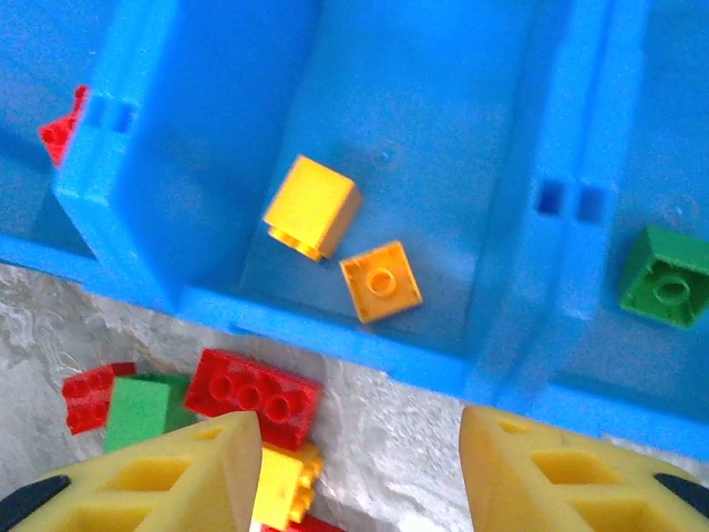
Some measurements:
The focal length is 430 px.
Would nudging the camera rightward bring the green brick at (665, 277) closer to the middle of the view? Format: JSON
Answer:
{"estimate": "yes"}
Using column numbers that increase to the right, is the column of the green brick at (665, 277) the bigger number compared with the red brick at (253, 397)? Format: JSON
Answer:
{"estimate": "yes"}
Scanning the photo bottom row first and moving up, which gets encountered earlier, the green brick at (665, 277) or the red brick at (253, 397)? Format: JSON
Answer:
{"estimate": "the red brick"}
